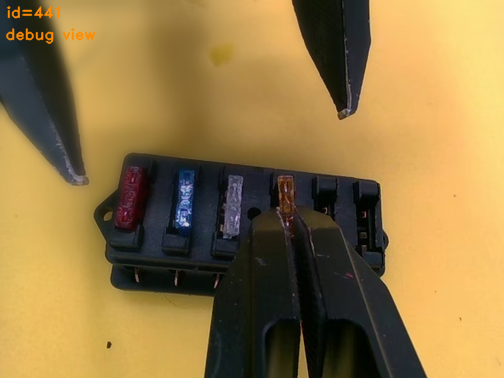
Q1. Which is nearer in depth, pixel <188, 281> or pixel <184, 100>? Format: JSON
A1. {"estimate": "pixel <188, 281>"}

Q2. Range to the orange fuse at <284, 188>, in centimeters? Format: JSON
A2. {"estimate_cm": 10.7}

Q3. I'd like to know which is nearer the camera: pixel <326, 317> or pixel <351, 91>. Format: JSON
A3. {"estimate": "pixel <326, 317>"}

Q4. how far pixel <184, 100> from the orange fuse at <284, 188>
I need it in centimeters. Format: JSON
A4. {"estimate_cm": 6.9}

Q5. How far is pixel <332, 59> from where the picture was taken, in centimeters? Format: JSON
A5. {"estimate_cm": 9.5}

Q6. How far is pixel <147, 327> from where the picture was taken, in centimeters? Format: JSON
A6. {"estimate_cm": 12.1}

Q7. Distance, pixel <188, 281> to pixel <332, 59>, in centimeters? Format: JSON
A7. {"estimate_cm": 8.6}

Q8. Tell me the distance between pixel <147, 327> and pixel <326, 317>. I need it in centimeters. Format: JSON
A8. {"estimate_cm": 8.5}

